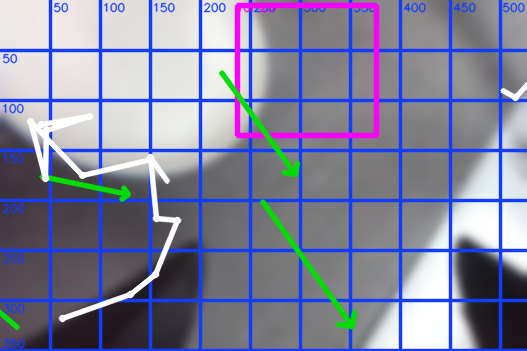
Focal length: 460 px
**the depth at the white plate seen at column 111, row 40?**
306 mm

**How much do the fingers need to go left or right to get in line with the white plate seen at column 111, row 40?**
left: 146 mm

